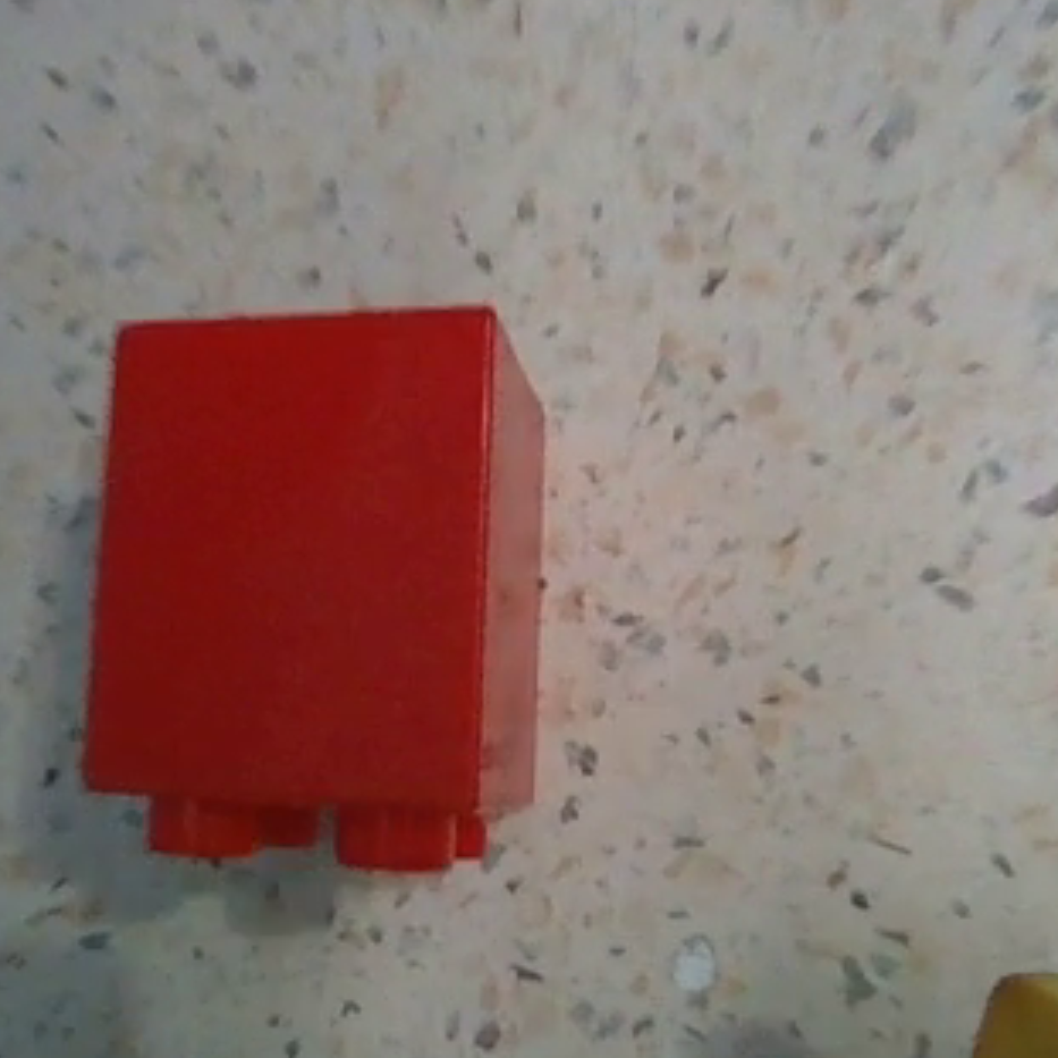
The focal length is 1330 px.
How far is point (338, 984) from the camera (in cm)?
12.6
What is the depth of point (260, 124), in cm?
14.3
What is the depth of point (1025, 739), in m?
0.11
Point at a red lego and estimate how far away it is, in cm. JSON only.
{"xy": [321, 522], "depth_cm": 10.1}
